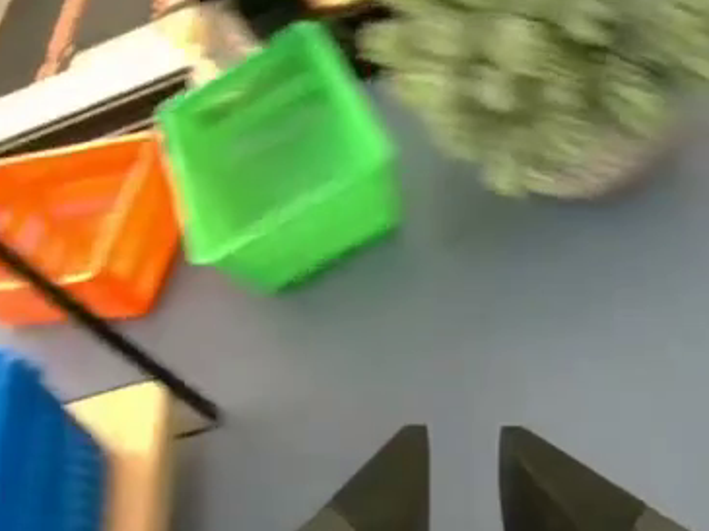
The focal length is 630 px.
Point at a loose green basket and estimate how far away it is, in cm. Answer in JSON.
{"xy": [282, 164], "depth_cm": 41.1}
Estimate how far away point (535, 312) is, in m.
0.30
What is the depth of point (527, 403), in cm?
27.6
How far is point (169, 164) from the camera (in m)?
0.40
